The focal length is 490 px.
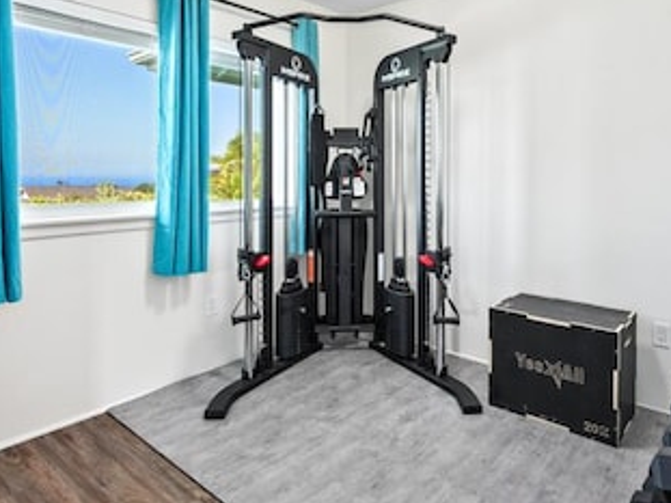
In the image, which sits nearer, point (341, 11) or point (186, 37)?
point (186, 37)

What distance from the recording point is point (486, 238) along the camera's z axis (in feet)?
10.3

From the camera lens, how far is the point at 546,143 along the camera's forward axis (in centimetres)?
276

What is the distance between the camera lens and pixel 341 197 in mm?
3265

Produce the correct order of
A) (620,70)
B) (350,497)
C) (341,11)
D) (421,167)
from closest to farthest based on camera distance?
(350,497), (620,70), (421,167), (341,11)

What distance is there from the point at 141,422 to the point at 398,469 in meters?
1.30

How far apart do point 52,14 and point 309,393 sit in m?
2.36

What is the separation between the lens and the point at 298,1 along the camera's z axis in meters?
3.39

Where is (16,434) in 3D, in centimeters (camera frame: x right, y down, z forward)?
(-142, 78, 253)

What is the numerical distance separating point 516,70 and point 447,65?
0.44 metres

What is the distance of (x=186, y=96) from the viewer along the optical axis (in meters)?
2.67

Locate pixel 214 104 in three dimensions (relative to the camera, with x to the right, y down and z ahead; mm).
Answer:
(-778, -994, 3196)

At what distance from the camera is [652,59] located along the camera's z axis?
229 centimetres

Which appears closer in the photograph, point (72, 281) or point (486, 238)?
point (72, 281)

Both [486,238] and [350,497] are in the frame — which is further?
[486,238]

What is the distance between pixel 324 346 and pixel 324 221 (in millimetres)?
851

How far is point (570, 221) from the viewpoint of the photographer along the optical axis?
2.73 metres

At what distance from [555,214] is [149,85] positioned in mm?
2464

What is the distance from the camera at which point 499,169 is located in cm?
300

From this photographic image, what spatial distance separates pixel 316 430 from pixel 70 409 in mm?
1223

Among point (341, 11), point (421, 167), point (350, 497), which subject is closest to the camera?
point (350, 497)

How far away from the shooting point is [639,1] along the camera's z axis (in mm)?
2276

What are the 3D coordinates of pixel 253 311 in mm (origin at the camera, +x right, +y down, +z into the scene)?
(-444, 305, 2950)
